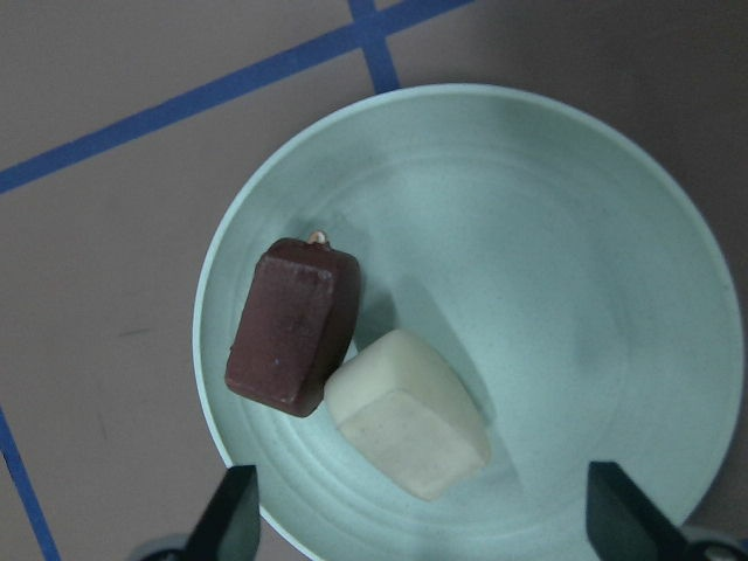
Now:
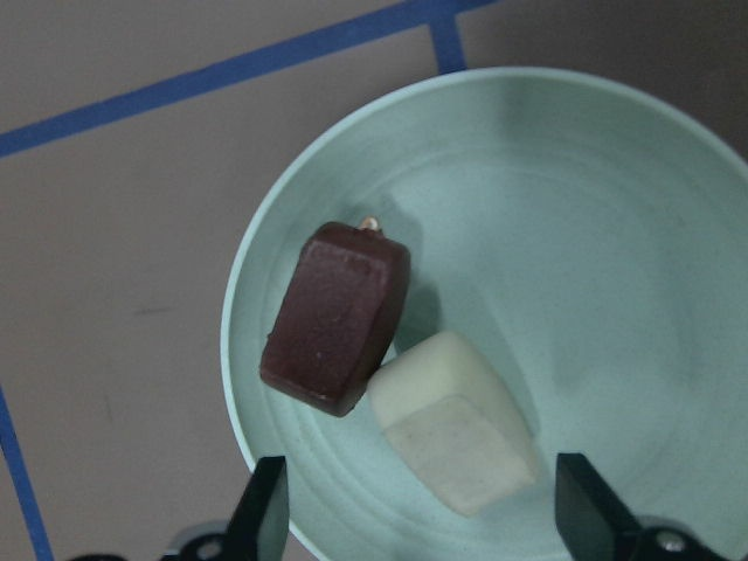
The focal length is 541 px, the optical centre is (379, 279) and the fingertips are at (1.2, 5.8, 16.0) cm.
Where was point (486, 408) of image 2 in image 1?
[431, 399]
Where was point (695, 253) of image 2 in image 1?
[621, 240]
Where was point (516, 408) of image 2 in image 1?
[470, 398]
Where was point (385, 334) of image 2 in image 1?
[339, 338]
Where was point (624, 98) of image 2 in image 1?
[539, 106]
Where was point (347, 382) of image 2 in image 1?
[305, 385]
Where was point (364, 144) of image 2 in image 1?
[308, 164]
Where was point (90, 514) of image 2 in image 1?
[94, 526]
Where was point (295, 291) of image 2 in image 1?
[251, 305]
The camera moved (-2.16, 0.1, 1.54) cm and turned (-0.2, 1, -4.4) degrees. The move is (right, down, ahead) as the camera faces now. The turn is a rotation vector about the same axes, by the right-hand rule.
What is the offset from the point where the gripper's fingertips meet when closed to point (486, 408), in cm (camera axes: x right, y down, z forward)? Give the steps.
Same point in image 1: (431, 399)
Lens distortion: small
Without the rotation = (431, 399) rotated by (0.2, -1, 4.4) degrees = (412, 400)
Shift in x = 412 − 486 = -74 px
Pixels from centre = 412 − 379 = 33 px
Depth = (focal length × move right − pixels from centre × move ahead) / shift = (541 × (-2.16) − 33 × 1.54) / (-74) = (-1168.56 − 50.82) / (-74) = -1219.38 / (-74) = 16.5 cm
Right of the camera = (x − centre x) × depth / focal length = (486 − 379) × 16.5 / 541 = 3.3 cm
Down from the camera = (y − centre y) × depth / focal length = (408 − 279) × 16.5 / 541 = 3.9 cm
From the fingertips = (right, down, depth) − fingertips = (3.3, 3.9, 16.5) − (1.2, 5.8, 16.0) = (2.1, -1.9, 0.5) cm
Between the fingers? no
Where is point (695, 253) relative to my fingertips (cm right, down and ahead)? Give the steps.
Same point in image 1: (621, 240)
Lens distortion: small
Without the rotation = (621, 240) rotated by (0.2, -1, 4.4) degrees = (612, 257)
Shift in x = 612 − 695 = -83 px
Pixels from centre = 612 − 379 = 233 px
Depth = (focal length × move right − pixels from centre × move ahead) / shift = (541 × (-2.16) − 233 × 1.54) / (-83) = (-1168.56 − 358.82) / (-83) = -1527.38 / (-83) = 18.4 cm
Right of the camera = (x − centre x) × depth / focal length = (695 − 379) × 18.4 / 541 = 10.7 cm
Down from the camera = (y − centre y) × depth / focal length = (253 − 279) × 18.4 / 541 = -0.9 cm
From the fingertips = (right, down, depth) − fingertips = (10.7, -0.9, 18.4) − (1.2, 5.8, 16.0) = (9.5, -6.7, 2.4) cm
Between the fingers? no
